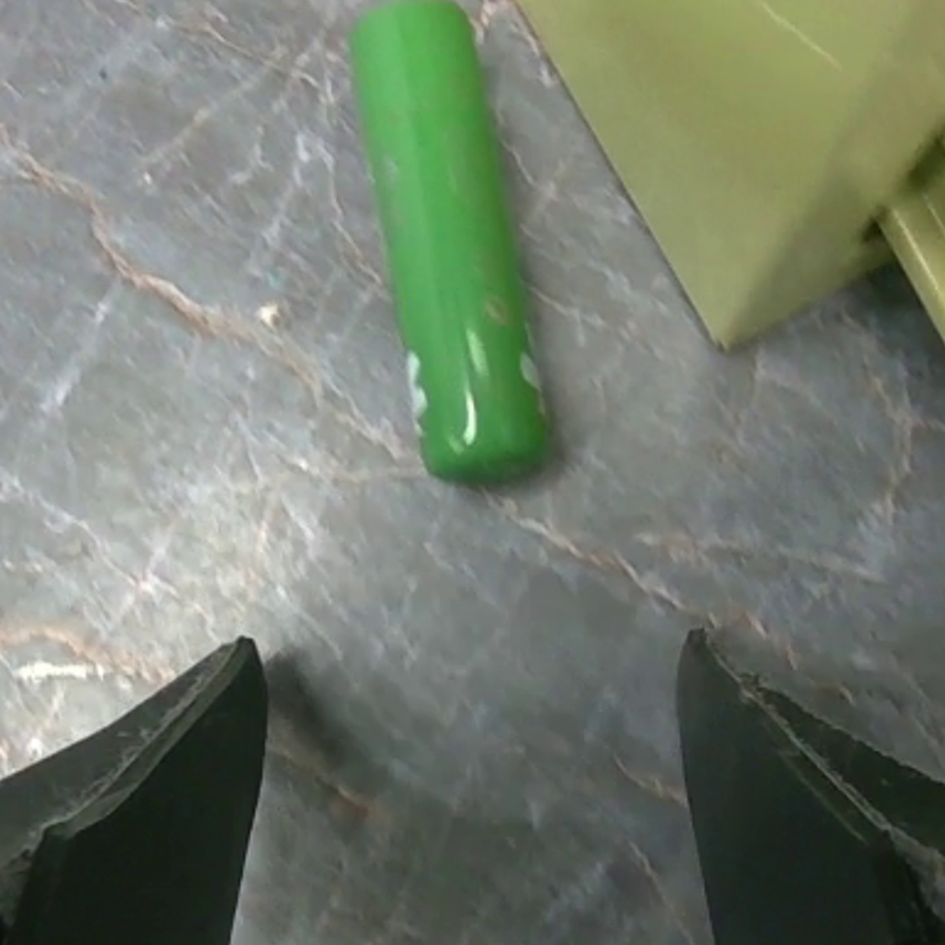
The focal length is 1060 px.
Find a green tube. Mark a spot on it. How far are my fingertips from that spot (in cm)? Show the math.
Where the fingertips would meet: at (469, 665), depth ≈ 15.0 cm
Green tube: at (447, 236), depth ≈ 14.8 cm
Ahead = object depth - fingertip depth = 14.8 - 15.0 = -0.2 cm
Right of the fingertips ≈ -0.3 cm
Down from the fingertips ≈ -6.0 cm
Distance = √(ahead² + right² + down²) = √((-0.2)² + (-0.3)² + (-6.0)²) = 6.0 cm
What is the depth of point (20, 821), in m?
0.084
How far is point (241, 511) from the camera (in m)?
0.161
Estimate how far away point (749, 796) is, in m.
0.110
